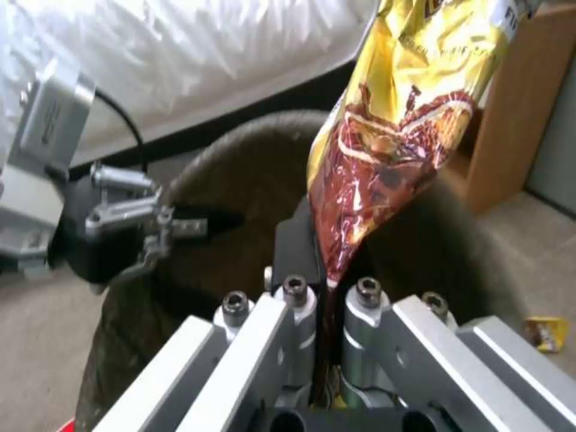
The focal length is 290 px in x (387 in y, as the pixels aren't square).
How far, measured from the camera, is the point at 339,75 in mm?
962

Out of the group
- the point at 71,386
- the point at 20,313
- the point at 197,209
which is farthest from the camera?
the point at 20,313

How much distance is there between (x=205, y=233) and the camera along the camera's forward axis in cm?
25.2

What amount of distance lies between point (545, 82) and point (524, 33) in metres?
0.20

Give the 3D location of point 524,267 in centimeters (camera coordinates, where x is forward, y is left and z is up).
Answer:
(78.6, -63.9, -10.5)

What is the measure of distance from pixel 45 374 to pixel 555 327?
3.627ft

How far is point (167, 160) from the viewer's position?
0.86 m

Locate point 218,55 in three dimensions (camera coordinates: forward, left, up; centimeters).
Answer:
(76.8, 18.4, 31.6)

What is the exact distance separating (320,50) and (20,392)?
0.97 metres

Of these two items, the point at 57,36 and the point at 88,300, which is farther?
the point at 88,300

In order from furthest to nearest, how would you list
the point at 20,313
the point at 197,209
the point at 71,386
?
1. the point at 20,313
2. the point at 71,386
3. the point at 197,209

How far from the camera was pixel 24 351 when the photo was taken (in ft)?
2.29

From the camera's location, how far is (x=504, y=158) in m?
0.88

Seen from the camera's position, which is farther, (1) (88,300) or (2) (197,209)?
(1) (88,300)

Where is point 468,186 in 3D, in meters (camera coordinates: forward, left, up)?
(0.863, -0.533, 0.066)

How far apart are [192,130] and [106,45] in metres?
0.25

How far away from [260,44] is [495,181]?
0.79 meters

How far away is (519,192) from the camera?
3.292 feet

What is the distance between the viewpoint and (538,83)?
0.80m

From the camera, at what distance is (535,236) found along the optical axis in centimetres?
86.4

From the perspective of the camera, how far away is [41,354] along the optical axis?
69.0cm

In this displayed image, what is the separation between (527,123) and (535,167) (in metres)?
0.18

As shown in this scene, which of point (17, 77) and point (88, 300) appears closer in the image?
point (17, 77)
